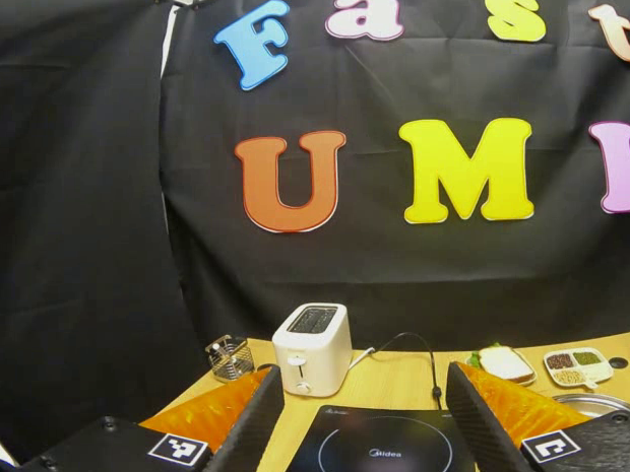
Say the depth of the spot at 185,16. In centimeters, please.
87.0 centimeters

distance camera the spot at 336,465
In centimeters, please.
34.7 centimeters

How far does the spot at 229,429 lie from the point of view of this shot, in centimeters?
9.1 centimeters

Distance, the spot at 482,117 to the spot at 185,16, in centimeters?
111.7 centimeters

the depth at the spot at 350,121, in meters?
0.801 meters

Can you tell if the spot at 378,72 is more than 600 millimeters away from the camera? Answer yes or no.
yes

